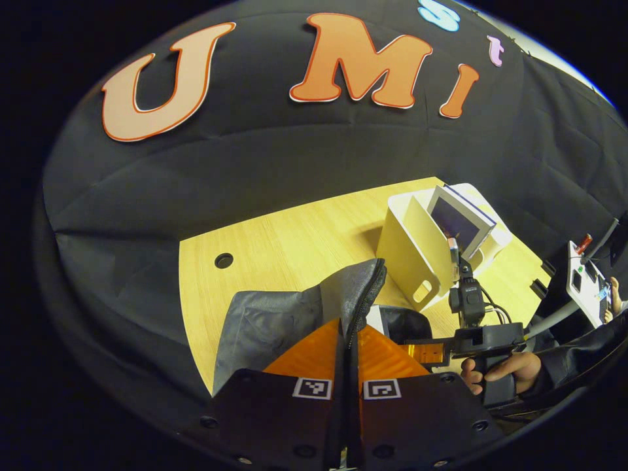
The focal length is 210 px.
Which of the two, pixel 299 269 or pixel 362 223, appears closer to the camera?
pixel 299 269

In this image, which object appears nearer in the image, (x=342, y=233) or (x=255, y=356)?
(x=255, y=356)

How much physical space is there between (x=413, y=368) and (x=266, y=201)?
2.071ft

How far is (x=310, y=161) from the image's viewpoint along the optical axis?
565mm

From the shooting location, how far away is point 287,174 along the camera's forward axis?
0.577 meters

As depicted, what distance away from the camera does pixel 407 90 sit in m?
0.411

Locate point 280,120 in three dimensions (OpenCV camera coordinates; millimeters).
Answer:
(-87, -302, 418)

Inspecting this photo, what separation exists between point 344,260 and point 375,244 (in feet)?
0.385

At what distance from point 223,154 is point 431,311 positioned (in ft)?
2.167

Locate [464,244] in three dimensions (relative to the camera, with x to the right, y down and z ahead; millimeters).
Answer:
(333, 22, 379)

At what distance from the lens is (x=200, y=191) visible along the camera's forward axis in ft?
1.640

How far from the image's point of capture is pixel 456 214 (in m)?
0.380

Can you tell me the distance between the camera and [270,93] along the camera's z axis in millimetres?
345

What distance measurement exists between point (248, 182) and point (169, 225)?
0.295 meters

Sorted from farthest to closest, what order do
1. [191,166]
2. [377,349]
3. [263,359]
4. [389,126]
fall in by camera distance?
[389,126] > [191,166] > [263,359] > [377,349]

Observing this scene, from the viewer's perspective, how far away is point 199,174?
0.455m

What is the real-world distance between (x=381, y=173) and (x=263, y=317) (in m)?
0.668

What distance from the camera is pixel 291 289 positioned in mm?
487

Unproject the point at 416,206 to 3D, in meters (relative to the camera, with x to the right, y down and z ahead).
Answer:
(0.247, -0.083, 0.461)

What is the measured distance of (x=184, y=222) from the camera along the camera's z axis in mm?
557

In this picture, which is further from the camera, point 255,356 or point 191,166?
point 191,166

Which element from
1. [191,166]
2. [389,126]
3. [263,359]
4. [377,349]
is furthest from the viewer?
[389,126]

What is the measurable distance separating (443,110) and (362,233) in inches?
23.25
